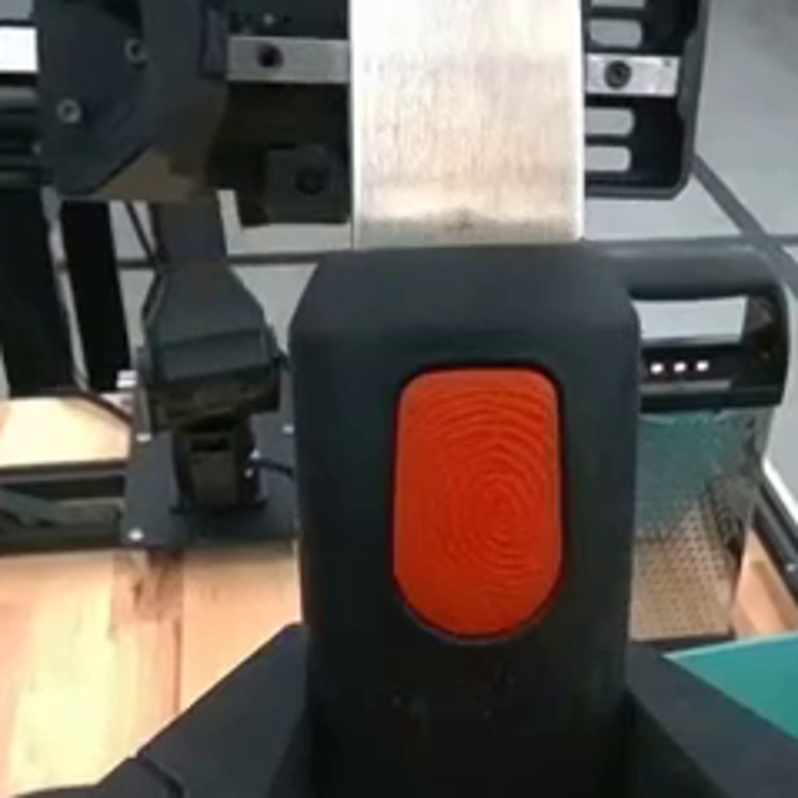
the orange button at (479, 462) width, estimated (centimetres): 1.2
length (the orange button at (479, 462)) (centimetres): 2.0
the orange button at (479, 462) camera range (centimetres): 8.0
